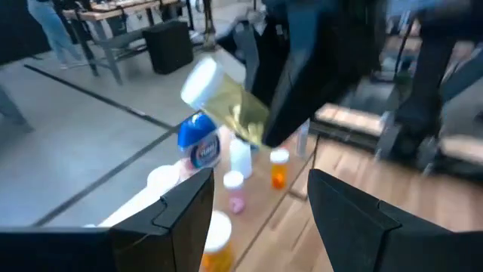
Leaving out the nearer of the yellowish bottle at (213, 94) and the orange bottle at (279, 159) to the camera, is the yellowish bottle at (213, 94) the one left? No
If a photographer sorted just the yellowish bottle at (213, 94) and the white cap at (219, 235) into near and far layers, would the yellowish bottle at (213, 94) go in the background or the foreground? The foreground
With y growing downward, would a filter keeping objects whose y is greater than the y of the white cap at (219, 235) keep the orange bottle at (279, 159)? No
